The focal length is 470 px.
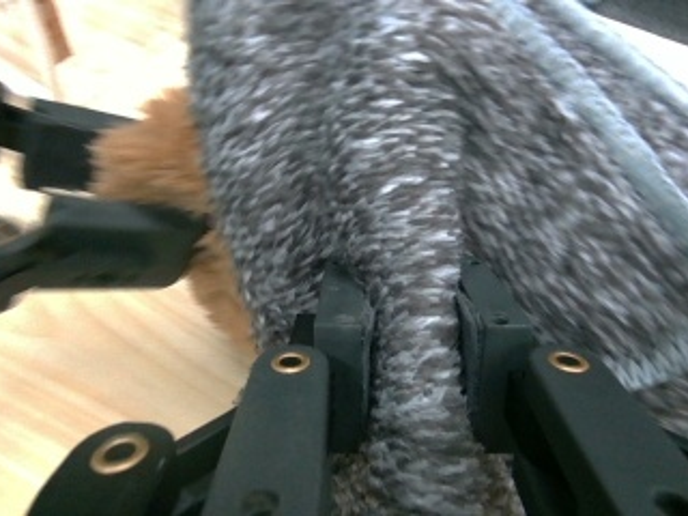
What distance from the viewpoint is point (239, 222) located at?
0.318ft

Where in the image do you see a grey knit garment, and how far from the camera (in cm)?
(506, 138), 9.1 cm

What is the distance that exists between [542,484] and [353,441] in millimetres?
30

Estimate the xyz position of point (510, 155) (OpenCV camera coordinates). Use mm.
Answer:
(33, -20, 92)

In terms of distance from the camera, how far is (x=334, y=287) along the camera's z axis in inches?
3.45

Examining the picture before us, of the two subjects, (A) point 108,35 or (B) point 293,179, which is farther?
(A) point 108,35

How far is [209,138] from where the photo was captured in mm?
93

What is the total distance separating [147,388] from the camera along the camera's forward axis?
194mm

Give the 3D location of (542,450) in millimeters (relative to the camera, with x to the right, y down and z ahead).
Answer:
(28, 27, 64)

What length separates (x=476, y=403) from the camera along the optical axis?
0.076 meters

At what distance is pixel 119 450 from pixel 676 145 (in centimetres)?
10.9

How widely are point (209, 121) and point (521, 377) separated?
0.242 feet

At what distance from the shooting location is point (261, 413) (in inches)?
2.39

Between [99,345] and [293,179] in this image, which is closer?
[293,179]

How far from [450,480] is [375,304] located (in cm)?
3.2

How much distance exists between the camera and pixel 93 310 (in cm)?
21.0

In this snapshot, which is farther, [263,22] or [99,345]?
[99,345]

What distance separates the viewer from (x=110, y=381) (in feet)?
0.641
